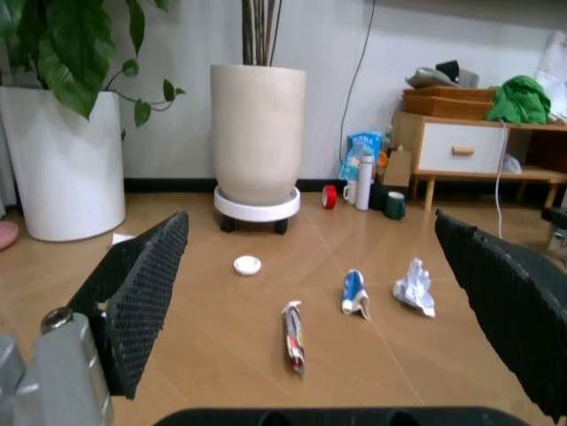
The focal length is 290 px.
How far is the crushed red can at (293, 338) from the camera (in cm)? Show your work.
Physical size ~ 16.5 cm
Endpoints: (291, 302), (296, 371)
Apparent size = sqrt((296 - 291)**2 + (371 - 302)**2) = 69 px
Distance = focal length * physical size / apparent size = 290 * 16.5 / 69 = 69.3 cm
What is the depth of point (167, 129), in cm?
154.4
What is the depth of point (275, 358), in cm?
68.8
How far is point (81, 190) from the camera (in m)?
1.061
